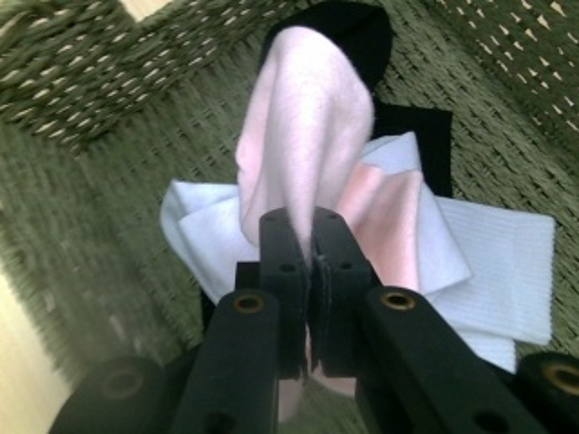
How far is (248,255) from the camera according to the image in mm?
202

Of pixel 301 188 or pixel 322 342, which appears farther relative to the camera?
pixel 301 188

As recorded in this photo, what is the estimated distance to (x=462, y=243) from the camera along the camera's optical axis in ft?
0.725

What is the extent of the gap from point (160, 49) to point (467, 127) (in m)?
0.185

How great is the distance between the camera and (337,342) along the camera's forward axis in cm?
8.1

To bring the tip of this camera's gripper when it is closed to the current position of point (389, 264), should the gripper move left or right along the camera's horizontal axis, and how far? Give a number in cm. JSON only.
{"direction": "right", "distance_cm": 3.6}

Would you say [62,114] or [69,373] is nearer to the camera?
[69,373]

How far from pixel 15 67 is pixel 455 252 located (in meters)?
0.226

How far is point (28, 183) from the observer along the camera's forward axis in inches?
6.74

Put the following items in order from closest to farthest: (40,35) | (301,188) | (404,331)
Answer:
1. (404,331)
2. (301,188)
3. (40,35)

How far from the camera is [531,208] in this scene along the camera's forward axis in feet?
0.769

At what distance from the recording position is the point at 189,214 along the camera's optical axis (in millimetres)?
195

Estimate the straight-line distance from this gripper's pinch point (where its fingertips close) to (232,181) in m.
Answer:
0.140

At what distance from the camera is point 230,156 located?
0.246 metres

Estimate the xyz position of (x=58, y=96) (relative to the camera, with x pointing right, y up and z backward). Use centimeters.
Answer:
(-12.1, 6.3, -19.8)

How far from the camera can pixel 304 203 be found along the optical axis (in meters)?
0.106

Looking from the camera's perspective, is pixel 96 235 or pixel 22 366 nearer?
pixel 96 235

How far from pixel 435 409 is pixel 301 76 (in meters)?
0.098

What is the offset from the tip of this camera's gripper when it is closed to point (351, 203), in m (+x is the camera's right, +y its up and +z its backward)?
(0.027, 0.013, -0.069)

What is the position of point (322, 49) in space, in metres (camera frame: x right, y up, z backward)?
(0.010, 0.053, -0.126)

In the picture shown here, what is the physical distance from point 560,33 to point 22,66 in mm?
255

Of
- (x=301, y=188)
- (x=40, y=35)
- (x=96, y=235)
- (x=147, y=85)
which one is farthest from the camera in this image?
(x=147, y=85)

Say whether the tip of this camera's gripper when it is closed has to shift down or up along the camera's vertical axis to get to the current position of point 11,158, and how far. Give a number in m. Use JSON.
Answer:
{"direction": "up", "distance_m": 0.033}

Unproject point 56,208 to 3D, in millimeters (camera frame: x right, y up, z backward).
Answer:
(-113, 4, -183)

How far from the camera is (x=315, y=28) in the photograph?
0.242m

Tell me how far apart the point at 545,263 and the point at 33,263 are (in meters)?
0.244

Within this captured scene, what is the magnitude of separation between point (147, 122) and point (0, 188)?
0.390ft
